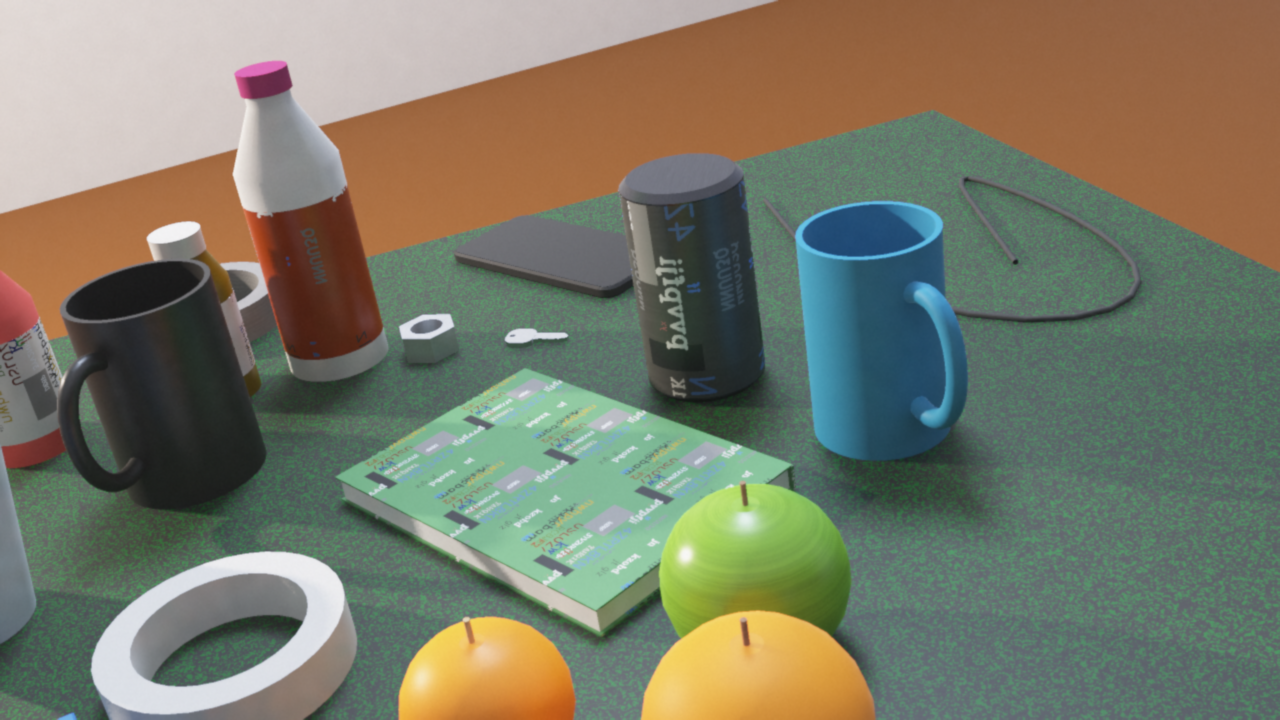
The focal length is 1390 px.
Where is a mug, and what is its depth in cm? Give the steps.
Pixel: (880, 330)
Edges: (871, 202), (897, 458)
Size in the image = sqrt((897 - 871)^2 + (458 - 202)^2) = 257 px
Actual size ≈ 12.7 cm
Depth = focal length * actual size / size in the image = 1390 * 12.7 / 257 = 68.7 cm
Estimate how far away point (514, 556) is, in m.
0.626
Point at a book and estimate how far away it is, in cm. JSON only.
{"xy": [554, 492], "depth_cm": 66.9}
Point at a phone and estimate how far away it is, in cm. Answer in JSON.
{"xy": [553, 255], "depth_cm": 94.7}
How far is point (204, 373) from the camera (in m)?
0.715
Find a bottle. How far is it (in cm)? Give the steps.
Pixel: (305, 232)
Edges: (259, 63), (342, 378)
Size in the image = sqrt((342 - 259)^2 + (378 - 63)^2) = 326 px
Actual size ≈ 19.2 cm
Depth = focal length * actual size / size in the image = 1390 * 19.2 / 326 = 81.9 cm
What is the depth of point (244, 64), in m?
4.013
